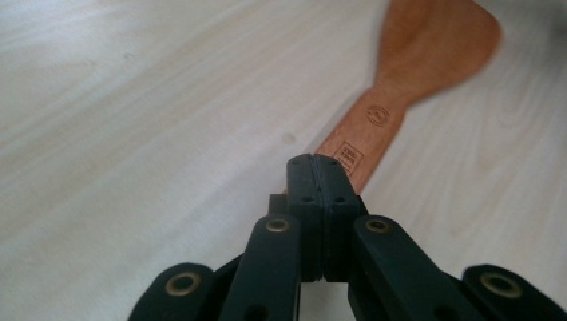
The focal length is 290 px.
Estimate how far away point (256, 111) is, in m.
0.137
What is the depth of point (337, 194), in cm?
7.8
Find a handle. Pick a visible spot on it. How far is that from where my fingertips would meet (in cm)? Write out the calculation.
Where the fingertips would meet: pixel (308, 179), depth ≈ 11.4 cm
Handle: pixel (359, 139), depth ≈ 13.2 cm
Forward = object depth − fingertip depth = 13.2 − 11.4 = 1.8 cm
Right of the fingertips ≈ 2.5 cm
Down from the fingertips ≈ -1.7 cm
Total distance = √(forward² + right² + down²) = √(1.8² + 2.5² + (-1.7)²) = 3.5 cm
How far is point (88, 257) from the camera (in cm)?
9.8
